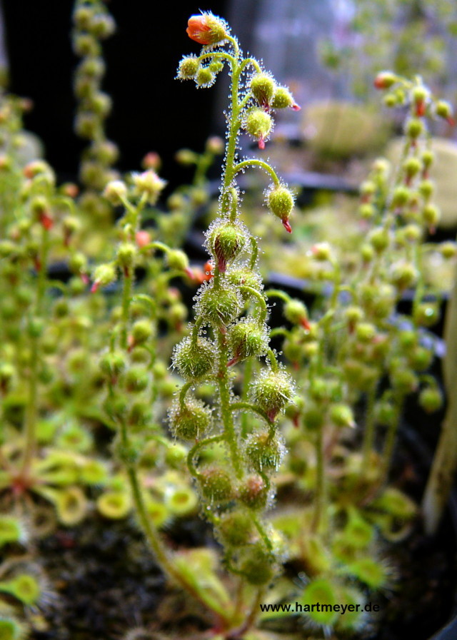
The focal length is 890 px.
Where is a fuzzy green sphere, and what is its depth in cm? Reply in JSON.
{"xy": [272, 391], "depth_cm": 8.6}
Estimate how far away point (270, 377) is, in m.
0.087
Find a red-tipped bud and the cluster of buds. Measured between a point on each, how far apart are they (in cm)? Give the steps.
Red-tipped bud: at (206, 28), depth: about 8.1 cm
Cluster of buds: at (233, 339), depth: about 8.4 cm
Gap across the image: about 2.9 cm
Depth gap = 8.4 - 8.1 = 0.3 cm
Straight-line distance = sqrt(gap across the image^2 + depth gap^2) = sqrt(2.9^2 + 0.3^2) = 2.9 cm
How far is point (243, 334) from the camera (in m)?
0.084
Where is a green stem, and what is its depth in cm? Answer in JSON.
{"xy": [226, 406], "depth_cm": 9.0}
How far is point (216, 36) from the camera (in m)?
0.082
